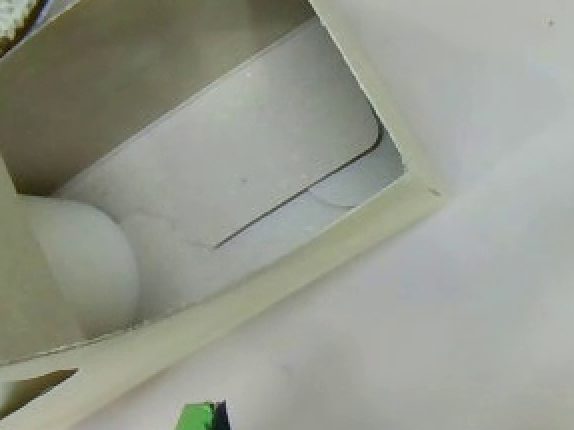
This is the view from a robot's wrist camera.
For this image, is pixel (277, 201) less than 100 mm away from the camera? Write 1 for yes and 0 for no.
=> 0
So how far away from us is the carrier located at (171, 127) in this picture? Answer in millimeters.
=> 275 mm.
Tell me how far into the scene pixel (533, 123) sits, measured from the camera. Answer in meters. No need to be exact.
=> Around 0.23 m.
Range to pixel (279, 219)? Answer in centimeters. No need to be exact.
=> Maybe 26 cm.
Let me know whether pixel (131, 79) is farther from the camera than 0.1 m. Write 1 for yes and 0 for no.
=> 1
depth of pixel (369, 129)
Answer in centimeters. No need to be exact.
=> Roughly 25 cm.
